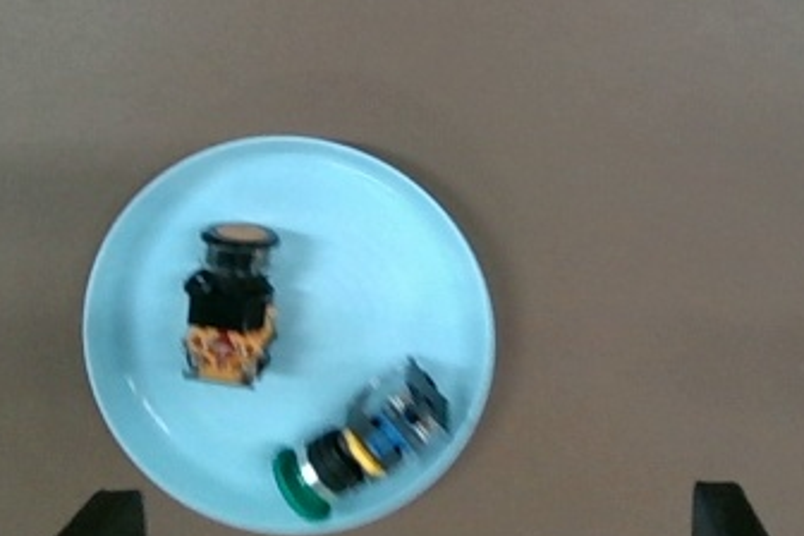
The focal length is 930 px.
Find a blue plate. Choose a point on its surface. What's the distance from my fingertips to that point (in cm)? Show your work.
Where the fingertips would meet: at (425, 506), depth ≈ 16.4 cm
Blue plate: at (376, 276), depth ≈ 43.2 cm
Forward = object depth - fingertip depth = 43.2 - 16.4 = 26.8 cm
Right of the fingertips ≈ -3.9 cm
Down from the fingertips ≈ -0.6 cm
Distance = sqrt(forward^2 + right^2 + down^2) = sqrt(26.8^2 + (-3.9)^2 + (-0.6)^2) = 27.1 cm
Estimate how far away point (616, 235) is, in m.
0.430
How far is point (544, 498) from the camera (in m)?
0.445
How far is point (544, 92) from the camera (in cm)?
42.3
